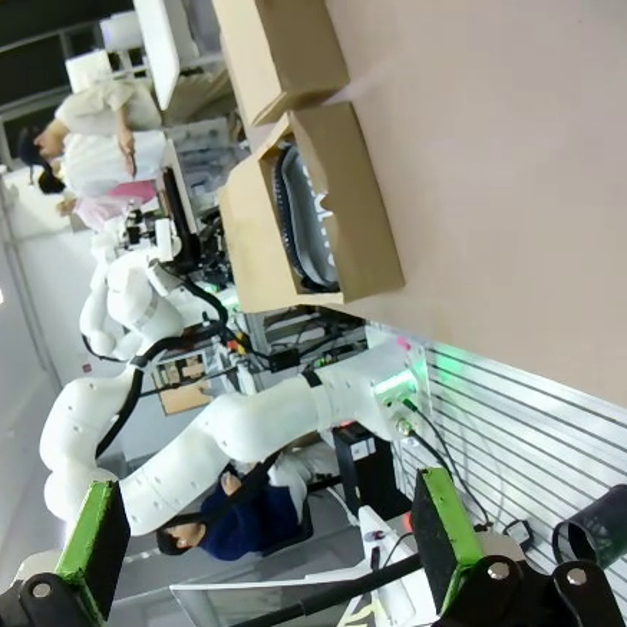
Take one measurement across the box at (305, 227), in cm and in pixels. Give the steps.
Physical size ≈ 24.5 cm
Endpoints: (279, 122), (325, 305)
Size in the image = √((325 − 279)² + (305 − 122)²) = 189 px
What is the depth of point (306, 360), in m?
2.909
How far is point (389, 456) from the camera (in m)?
2.482
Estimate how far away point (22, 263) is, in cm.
578.1
